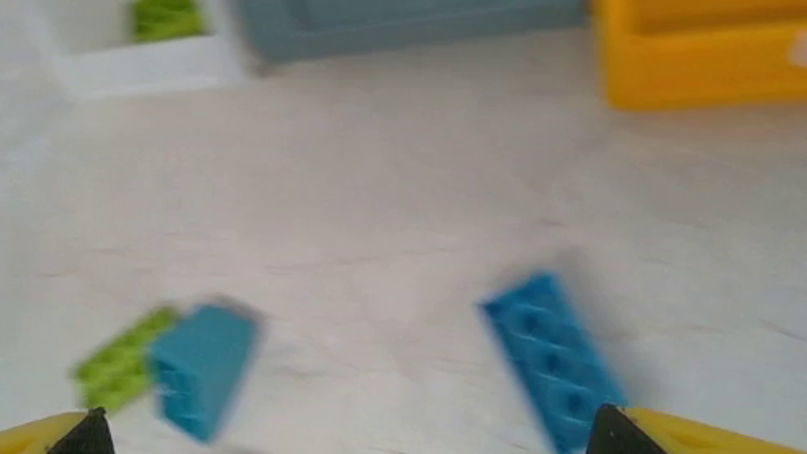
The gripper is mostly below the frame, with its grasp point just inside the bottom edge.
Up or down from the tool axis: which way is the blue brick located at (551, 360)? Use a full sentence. In the tool frame, pointing straight at the blue brick located at (551, 360) requires the gripper to move down.
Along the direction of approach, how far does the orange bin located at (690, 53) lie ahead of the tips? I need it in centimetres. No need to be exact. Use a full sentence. Counting only the direction the gripper points, the orange bin located at (690, 53) is ahead of the jaw tips by 16 cm.
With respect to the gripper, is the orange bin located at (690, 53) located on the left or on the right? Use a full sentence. To reach the orange bin located at (690, 53), the hand has to go right.
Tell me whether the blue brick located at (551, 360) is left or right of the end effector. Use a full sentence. Relative to the gripper, the blue brick located at (551, 360) is on the right.
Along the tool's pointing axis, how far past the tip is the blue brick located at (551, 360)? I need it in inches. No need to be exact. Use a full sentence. The forward offset of the blue brick located at (551, 360) from the gripper's fingertips along the tool axis is 5 in.
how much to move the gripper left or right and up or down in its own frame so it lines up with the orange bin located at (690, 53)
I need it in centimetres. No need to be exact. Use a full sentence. The in-plane displacement from the gripper axis to the orange bin located at (690, 53) amounts to 12 cm right and 2 cm up.
